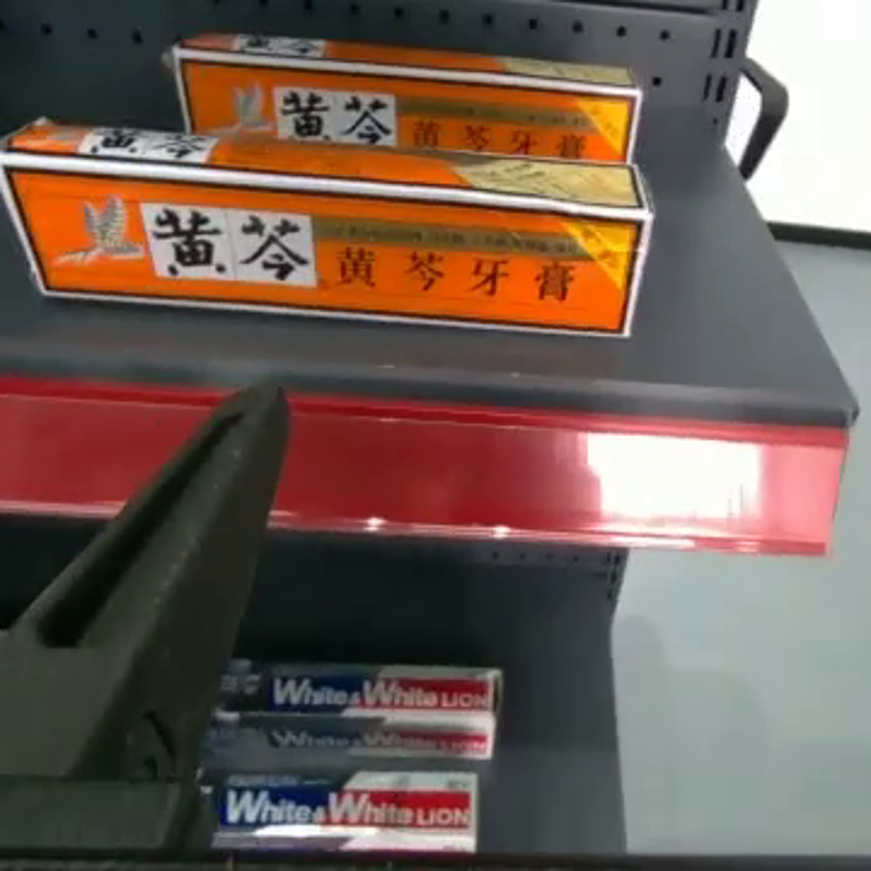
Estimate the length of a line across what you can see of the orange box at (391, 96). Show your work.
Real size ~ 19.2 cm
Opposite edges: (178, 81), (637, 114)
Size in the image = sqrt((637 - 178)**2 + (114 - 81)**2) = 460 px
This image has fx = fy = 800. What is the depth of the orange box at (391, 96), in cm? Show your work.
Depth = focal length * real size / size in the image = 800 * 19.2 / 460 = 33.4 cm
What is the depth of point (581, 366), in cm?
24.7
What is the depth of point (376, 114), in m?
0.34
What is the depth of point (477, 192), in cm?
23.7
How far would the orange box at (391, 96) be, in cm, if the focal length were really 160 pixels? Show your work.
Depth = focal length * real size / size in the image = 160 * 19.2 / 460 = 6.7 cm
